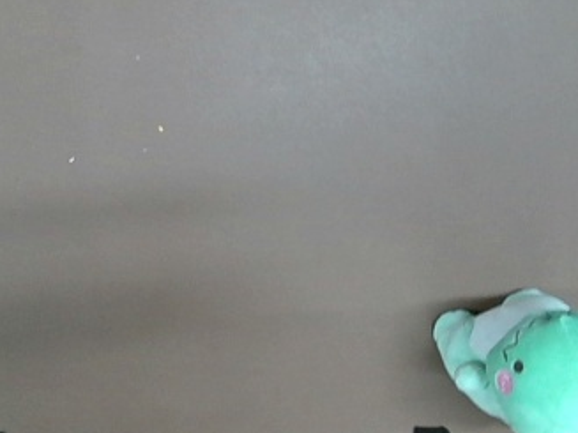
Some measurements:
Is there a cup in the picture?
No, there is no cup in view.
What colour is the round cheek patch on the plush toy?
Pink
Which is the far one, the green plush dinosaur near (554, 389) or the point at (114, 340)?
the point at (114, 340)
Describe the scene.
A soft green and white plush toy with a stitched face lies in the lower right corner, partly cut off by the edge of the photo. The rest of the view is mostly a plain grey-brown surface with a few tiny light specks on it.
